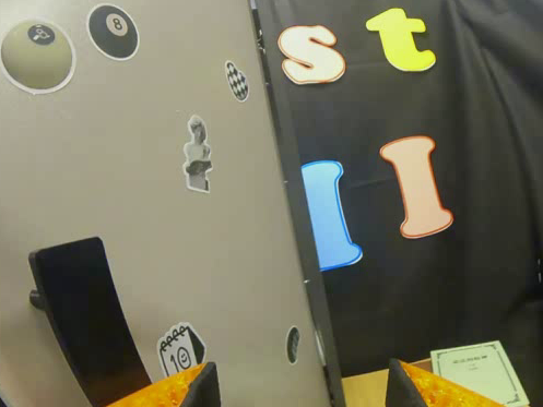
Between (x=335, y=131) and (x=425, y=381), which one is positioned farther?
(x=335, y=131)

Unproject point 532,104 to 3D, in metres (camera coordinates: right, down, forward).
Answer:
(0.744, -0.345, 0.762)

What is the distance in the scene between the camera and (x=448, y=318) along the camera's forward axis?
0.89 m

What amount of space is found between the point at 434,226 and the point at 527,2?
2.869ft

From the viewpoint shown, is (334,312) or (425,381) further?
(334,312)

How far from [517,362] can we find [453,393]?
1051mm

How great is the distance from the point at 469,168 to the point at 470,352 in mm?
608

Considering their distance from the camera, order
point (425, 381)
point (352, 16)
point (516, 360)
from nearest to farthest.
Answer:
1. point (425, 381)
2. point (516, 360)
3. point (352, 16)

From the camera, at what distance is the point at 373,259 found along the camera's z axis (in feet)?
2.87

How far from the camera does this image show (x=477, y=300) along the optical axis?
2.844 ft

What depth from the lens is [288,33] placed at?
0.90 metres

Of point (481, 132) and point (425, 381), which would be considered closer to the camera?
point (425, 381)

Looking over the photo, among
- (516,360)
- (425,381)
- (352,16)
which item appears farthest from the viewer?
(352,16)

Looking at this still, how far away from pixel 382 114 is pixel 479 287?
64.7 cm

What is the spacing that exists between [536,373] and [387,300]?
1.943 ft

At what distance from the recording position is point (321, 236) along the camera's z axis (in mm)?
847

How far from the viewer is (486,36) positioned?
2.818 feet

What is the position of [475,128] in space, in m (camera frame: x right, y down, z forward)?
(0.622, -0.275, 0.920)

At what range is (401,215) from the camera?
2.955ft

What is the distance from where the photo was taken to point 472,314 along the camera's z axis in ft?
2.85

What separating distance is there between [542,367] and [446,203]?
0.68 m

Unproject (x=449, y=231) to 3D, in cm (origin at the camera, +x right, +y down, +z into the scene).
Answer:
(51.3, 8.8, 91.0)

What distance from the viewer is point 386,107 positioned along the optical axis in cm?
93.2
